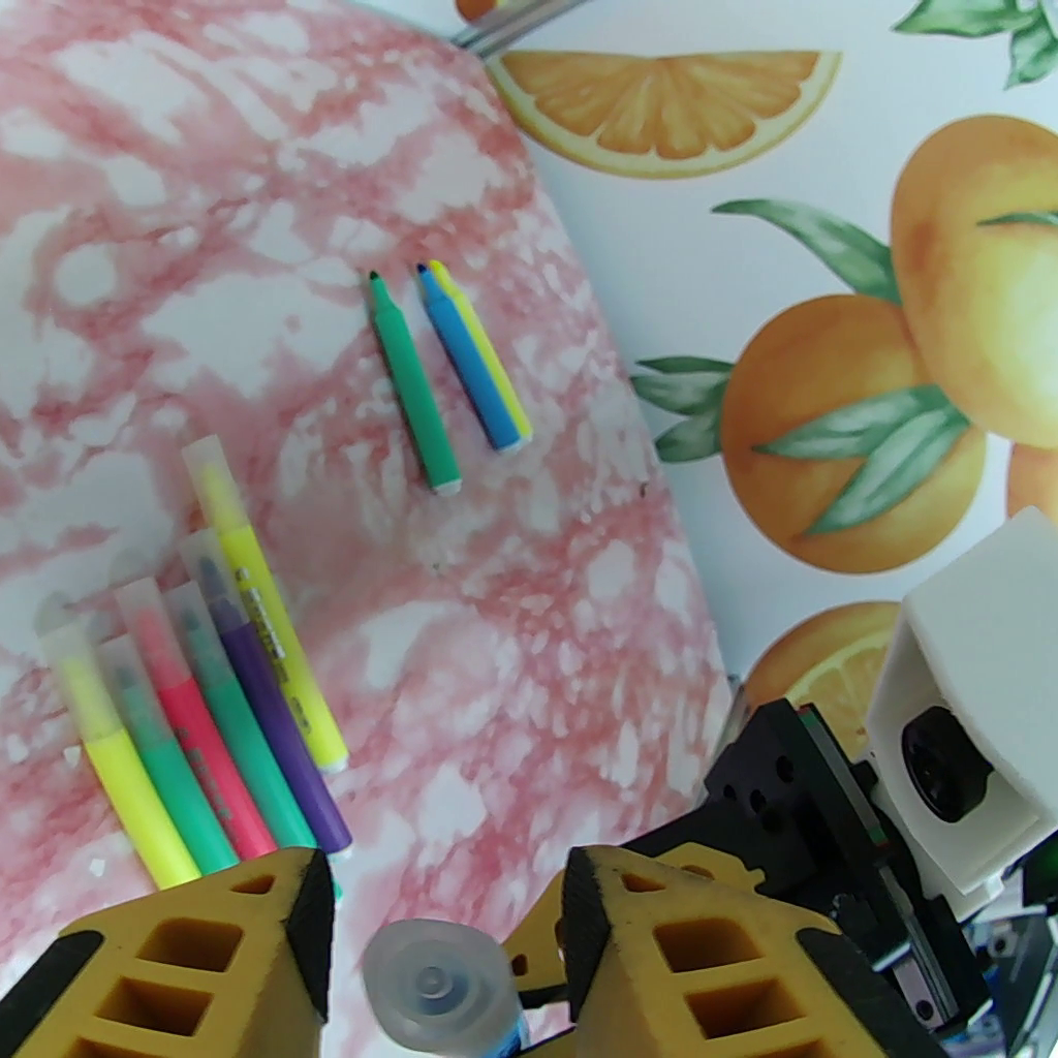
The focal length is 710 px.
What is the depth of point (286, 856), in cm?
8.4
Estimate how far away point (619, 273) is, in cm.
61.7
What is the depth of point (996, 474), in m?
0.481
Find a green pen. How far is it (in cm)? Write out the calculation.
Pixel: (415, 389)
Endpoints: (371, 272), (448, 492)
Span in the image = sqrt((448 - 371)^2 + (492 - 272)^2) = 233 px
Actual span ≈ 12.0 cm
Distance = focal length * actual span / span in the image = 710 * 12.0 / 233 = 36.6 cm
